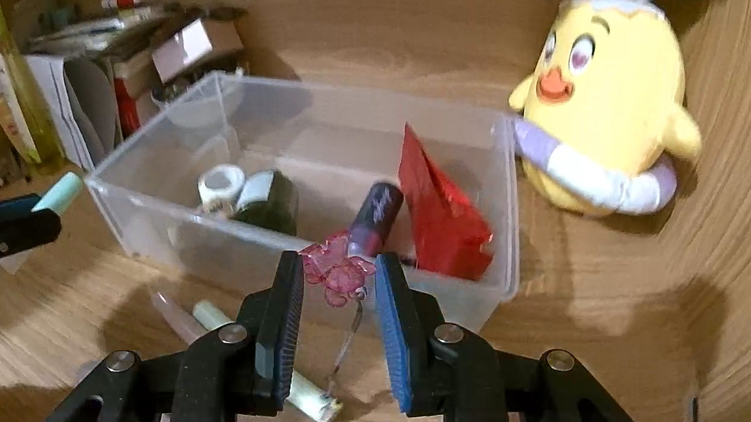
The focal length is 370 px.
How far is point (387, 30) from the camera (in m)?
0.35
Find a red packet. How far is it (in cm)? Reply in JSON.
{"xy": [450, 233], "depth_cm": 19.6}
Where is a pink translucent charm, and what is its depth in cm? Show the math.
Location: (327, 262)
Endpoints: (316, 243), (361, 299)
Span in the image = √((361 − 316)² + (299 − 243)²) = 72 px
True span ≈ 2.5 cm
Depth = focal length × true span / span in the image = 370 × 2.5 / 72 = 12.8 cm
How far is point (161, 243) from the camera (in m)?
0.22
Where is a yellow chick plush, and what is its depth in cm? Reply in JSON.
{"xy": [603, 89], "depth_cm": 19.5}
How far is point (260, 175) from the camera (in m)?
0.25
